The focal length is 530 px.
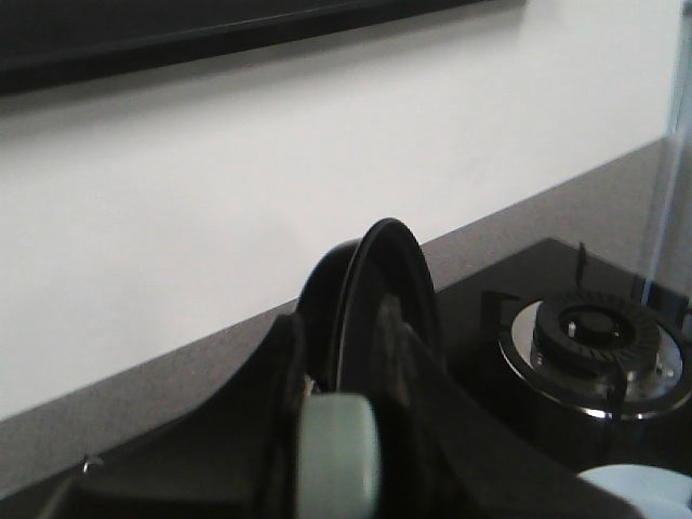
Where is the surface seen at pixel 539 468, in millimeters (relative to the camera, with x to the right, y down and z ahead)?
(24, 29, 67)

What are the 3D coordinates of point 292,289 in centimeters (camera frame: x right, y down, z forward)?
(-6.7, 6.6, 64.8)

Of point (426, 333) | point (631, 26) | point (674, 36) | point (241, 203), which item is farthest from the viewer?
point (674, 36)

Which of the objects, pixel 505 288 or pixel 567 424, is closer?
pixel 567 424

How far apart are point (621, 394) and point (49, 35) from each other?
0.534m

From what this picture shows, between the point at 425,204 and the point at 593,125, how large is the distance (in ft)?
1.172

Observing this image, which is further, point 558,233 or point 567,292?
point 558,233

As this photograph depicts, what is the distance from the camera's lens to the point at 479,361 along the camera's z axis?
54.3 centimetres

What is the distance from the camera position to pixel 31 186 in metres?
0.443

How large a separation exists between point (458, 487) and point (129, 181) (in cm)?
48.0

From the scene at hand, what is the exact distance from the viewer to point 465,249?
741mm

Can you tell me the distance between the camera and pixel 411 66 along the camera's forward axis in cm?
61.8

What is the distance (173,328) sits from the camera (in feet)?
1.900

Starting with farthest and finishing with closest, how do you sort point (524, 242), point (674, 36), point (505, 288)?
point (674, 36)
point (524, 242)
point (505, 288)

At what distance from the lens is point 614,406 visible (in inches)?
18.36

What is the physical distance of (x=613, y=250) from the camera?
2.338ft

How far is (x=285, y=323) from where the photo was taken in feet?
0.385

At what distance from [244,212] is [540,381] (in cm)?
33.9

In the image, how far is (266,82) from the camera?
1.725 feet

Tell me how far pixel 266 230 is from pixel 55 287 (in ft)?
0.694

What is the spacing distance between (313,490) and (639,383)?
0.493 metres

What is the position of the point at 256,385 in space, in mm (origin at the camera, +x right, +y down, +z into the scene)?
(-15, 25, 88)
